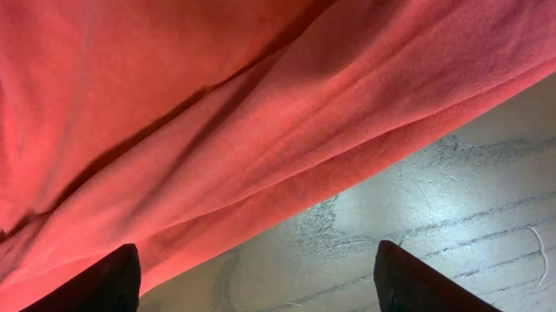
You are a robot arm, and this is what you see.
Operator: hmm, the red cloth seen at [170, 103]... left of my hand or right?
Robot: left
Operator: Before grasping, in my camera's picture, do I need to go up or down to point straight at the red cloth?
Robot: up
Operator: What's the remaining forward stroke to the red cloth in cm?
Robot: 9
